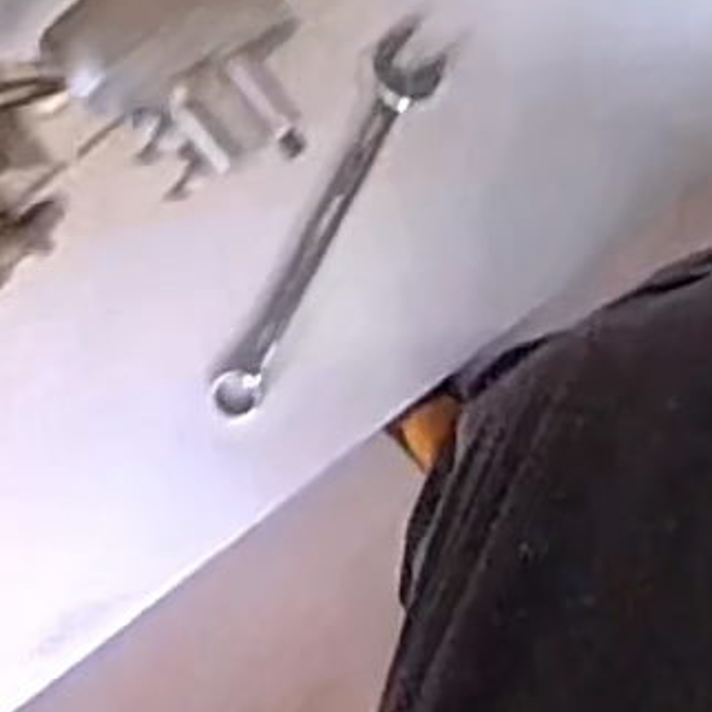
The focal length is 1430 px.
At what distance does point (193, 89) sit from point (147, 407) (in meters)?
0.353

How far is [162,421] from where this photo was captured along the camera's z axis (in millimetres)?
977

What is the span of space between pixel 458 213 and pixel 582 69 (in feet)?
0.411

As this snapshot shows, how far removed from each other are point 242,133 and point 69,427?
354mm

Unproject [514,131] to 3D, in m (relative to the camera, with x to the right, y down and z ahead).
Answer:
(0.103, -0.147, 0.927)

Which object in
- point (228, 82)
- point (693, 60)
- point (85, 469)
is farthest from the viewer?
point (85, 469)

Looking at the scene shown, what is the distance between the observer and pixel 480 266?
949 millimetres

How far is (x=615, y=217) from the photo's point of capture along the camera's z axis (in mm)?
934

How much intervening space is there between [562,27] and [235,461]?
0.360 m

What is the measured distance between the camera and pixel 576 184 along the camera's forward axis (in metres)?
0.933

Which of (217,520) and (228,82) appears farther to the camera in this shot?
(217,520)

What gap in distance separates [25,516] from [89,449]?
0.227ft

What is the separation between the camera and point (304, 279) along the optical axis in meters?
0.951

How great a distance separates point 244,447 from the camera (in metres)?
0.979

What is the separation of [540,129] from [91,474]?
377mm

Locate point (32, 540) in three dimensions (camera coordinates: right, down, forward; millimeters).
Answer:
(-216, 122, 1028)

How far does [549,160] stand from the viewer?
931 mm

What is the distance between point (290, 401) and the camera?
3.174 feet

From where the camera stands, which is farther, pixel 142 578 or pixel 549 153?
pixel 142 578

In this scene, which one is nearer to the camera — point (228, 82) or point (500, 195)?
point (228, 82)

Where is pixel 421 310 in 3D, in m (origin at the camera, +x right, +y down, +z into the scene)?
(0.043, -0.030, 0.954)

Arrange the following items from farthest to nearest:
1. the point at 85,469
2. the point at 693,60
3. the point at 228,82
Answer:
the point at 85,469 > the point at 693,60 > the point at 228,82

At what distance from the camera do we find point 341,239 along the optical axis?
94.9 centimetres
